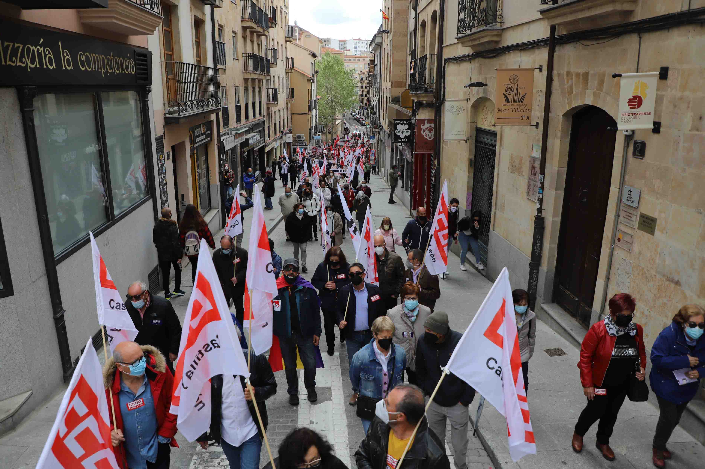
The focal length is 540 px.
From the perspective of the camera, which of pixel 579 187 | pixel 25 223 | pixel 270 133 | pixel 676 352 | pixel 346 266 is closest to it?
pixel 676 352

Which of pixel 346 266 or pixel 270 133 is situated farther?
pixel 270 133

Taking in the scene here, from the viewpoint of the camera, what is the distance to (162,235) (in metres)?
10.2

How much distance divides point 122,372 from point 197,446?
2034mm

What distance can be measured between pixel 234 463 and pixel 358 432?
72.7 inches

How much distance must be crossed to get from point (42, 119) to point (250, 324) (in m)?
4.24

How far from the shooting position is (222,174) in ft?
61.2

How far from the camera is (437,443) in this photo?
3390 millimetres

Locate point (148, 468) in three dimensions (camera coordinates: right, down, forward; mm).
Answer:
(-1699, 1946, 4404)

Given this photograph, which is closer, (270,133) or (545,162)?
(545,162)

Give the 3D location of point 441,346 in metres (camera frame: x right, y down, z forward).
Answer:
(0.81, 1.02, 4.88)

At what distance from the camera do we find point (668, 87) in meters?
6.35

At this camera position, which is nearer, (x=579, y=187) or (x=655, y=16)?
(x=655, y=16)

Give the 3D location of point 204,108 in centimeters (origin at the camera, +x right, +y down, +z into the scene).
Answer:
(-429, -366, 1549)

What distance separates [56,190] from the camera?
7.25 m

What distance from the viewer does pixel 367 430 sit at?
4.96 metres

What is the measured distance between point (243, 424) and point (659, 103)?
5.95 m

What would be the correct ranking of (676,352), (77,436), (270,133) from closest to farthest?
1. (77,436)
2. (676,352)
3. (270,133)

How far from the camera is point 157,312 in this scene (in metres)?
5.97

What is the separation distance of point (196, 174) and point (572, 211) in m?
11.5

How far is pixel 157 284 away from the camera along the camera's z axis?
1109 cm

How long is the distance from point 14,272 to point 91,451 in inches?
141

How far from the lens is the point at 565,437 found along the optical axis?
586cm
